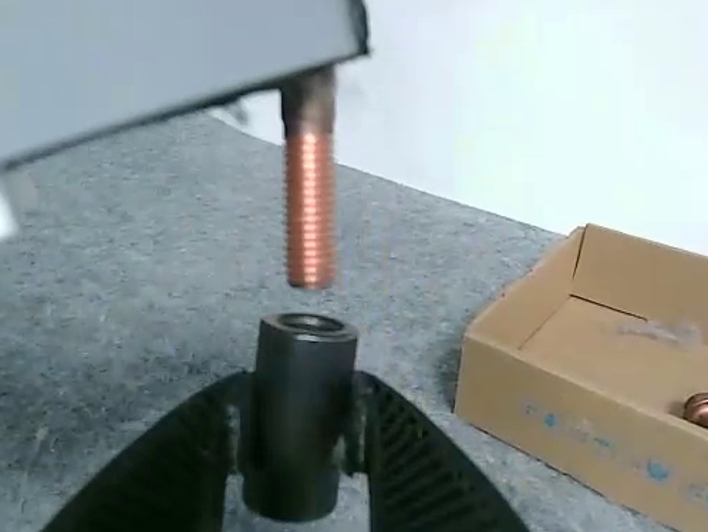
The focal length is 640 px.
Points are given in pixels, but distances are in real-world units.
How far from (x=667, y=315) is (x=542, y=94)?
0.626ft

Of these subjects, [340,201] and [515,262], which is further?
[340,201]

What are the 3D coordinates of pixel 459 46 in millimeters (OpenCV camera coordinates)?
(82, -170, 500)

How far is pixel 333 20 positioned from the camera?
0.09m

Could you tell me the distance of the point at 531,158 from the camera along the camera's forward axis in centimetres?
49.3

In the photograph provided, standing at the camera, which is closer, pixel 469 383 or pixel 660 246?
pixel 469 383

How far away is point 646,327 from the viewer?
369 millimetres

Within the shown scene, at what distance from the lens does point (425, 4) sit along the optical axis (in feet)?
1.67

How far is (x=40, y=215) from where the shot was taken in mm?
486

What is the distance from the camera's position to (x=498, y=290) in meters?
0.41

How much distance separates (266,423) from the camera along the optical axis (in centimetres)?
12.2

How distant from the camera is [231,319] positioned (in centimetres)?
37.0

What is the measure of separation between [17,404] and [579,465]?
10.04 inches

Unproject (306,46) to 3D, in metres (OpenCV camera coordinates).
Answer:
(-0.006, -0.028, 0.082)

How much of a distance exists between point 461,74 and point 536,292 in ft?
0.74

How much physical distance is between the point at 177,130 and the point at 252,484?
60.2 cm

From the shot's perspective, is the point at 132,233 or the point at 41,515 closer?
the point at 41,515
